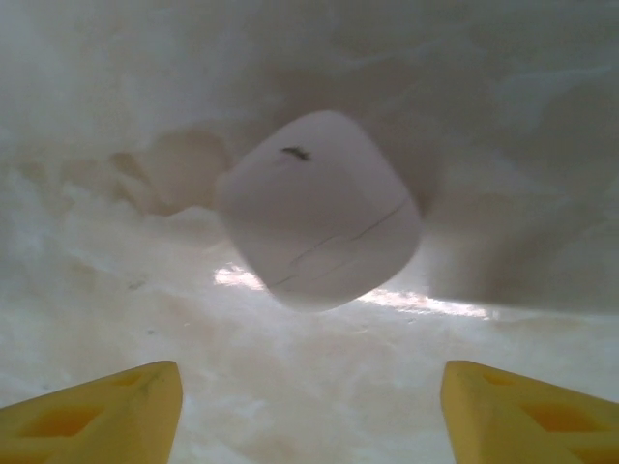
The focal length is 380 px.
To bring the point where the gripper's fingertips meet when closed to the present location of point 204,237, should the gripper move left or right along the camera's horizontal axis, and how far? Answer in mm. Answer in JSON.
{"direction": "left", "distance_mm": 34}

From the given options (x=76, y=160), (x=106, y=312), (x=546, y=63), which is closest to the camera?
(x=546, y=63)

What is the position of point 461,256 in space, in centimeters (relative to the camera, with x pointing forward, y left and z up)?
(10.4, -4.2, -0.6)

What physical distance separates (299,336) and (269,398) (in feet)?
0.107

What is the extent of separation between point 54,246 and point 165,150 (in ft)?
0.203

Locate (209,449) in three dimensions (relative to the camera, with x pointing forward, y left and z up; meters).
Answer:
(0.160, 0.043, -0.091)

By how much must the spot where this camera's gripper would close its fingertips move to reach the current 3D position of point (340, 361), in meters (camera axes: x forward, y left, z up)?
(0.034, -0.010, -0.006)

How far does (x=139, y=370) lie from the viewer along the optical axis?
0.274 feet

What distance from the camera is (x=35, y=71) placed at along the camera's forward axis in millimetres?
111

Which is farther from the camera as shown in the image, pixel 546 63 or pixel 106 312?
pixel 106 312

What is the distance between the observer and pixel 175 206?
0.387 ft

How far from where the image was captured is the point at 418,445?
13.4 cm

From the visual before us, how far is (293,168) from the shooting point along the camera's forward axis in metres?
0.087

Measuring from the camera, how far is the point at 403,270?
10.9 cm

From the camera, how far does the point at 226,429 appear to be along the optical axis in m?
0.153

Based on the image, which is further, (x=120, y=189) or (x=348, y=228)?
(x=120, y=189)

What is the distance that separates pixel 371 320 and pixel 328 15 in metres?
0.085

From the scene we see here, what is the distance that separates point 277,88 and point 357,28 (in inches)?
0.95

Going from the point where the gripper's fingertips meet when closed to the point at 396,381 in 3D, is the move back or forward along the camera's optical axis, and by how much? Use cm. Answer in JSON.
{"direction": "forward", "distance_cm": 3.2}

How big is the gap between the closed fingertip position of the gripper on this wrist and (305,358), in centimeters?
3.7

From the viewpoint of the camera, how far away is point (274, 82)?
9.8cm

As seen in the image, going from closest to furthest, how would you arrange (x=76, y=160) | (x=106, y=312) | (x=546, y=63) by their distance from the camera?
(x=546, y=63), (x=76, y=160), (x=106, y=312)

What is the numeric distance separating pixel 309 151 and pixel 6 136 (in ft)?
0.346

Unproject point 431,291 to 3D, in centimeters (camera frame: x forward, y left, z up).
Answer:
(11.0, -3.5, -1.6)

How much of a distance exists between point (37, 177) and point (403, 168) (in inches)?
4.65

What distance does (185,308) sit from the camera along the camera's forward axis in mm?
133
